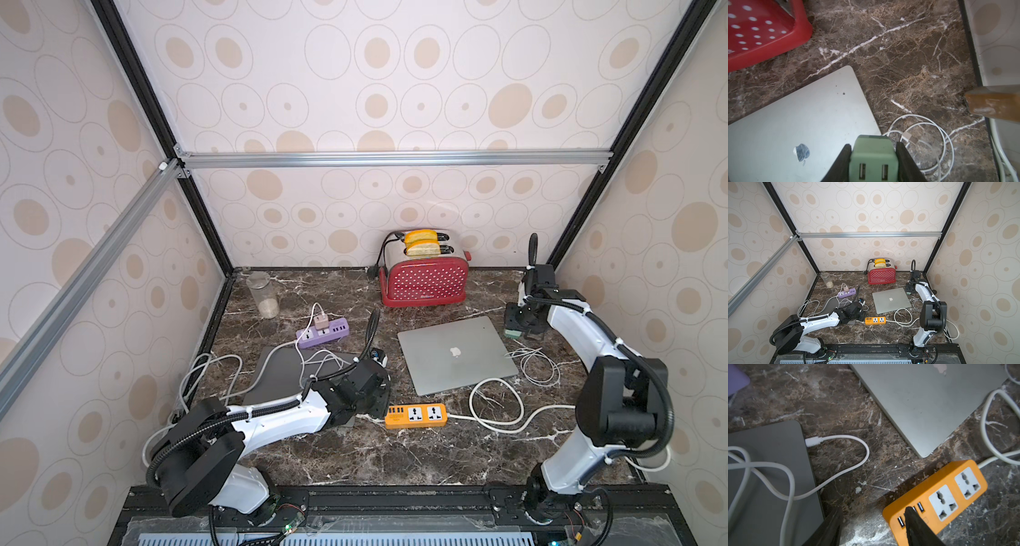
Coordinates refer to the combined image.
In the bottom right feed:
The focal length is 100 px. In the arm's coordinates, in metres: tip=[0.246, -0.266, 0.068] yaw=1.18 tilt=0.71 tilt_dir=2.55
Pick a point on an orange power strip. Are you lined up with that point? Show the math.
Orange power strip: at (941, 495)
Where the gripper would land if it went straight down: (866, 500)
Gap right in the picture ≈ 0.100 m
Gap up in the picture ≈ 0.008 m
Picture right, in the arm's axes = (cos(yaw), sin(yaw)) = (cos(1.18), sin(1.18)) = (0.381, 0.925)
Picture up, in the arm's axes = (-sin(yaw), cos(yaw)) = (-0.925, 0.381)
Move = gap right · picture right + gap up · picture up = 0.100 · (0.381, 0.925) + 0.008 · (-0.925, 0.381) = (0.031, 0.096) m
New position = tip + move = (0.246, -0.266) + (0.031, 0.096) = (0.277, -0.170) m
Distance to move = √(0.031² + 0.096²) = 0.101 m
Lined up (within 0.02 m)? 0.101 ≥ 0.02, so no
